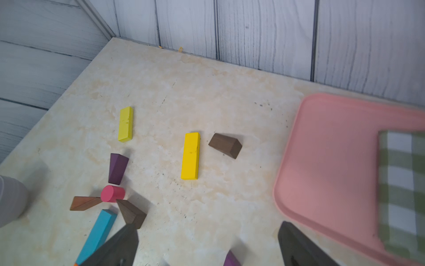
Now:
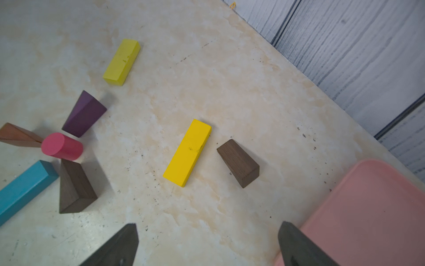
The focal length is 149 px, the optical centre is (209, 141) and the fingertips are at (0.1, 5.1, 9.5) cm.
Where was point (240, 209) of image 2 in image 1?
[238, 172]
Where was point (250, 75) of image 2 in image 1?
[210, 87]
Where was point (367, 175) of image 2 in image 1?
[311, 106]
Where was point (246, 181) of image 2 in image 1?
[235, 153]
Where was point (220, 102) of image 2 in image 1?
[198, 114]
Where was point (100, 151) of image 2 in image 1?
[135, 186]
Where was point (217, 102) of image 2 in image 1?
[196, 115]
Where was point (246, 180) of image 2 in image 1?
[234, 152]
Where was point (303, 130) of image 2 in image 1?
[259, 102]
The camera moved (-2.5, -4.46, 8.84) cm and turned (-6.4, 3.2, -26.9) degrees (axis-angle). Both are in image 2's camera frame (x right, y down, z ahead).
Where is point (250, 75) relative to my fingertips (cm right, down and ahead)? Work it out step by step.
Match in image 1: (210, 87)
Lens distortion: small, but non-square pixels can throw off triangulation
Depth by eye ≈ 27.4 cm
Right of the camera ≈ 7.6 cm
Down from the camera ≈ -11.3 cm
From the fingertips = (right, down, depth) - fingertips = (7.6, -11.3, 27.4) - (0.1, 5.1, 9.5) = (7.5, -16.4, 17.9) cm
Would the fingertips close on that exact spot? no
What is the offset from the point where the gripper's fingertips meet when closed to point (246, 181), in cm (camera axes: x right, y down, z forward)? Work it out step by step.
Match in image 1: (235, 153)
Lens distortion: small
Without the rotation = (235, 153) rotated by (6.4, -3.2, 26.9) degrees = (222, 145)
Parallax in y = 145 - 181 = -36 px
Pixels from centre = 145 - 141 = 4 px
Depth = (focal length * move down - pixels from centre * move ahead) / parallax = (149 * (-4.46) - 4 * 8.84) / (-36) = (-664.54 - 35.36) / (-36) = -699.9 / (-36) = 19.4 cm
Right of the camera ≈ 4.9 cm
Down from the camera ≈ 4.9 cm
From the fingertips = (right, down, depth) - fingertips = (4.9, 4.9, 19.4) - (0.1, 5.1, 9.5) = (4.8, -0.2, 9.9) cm
Would the fingertips close on that exact spot? no
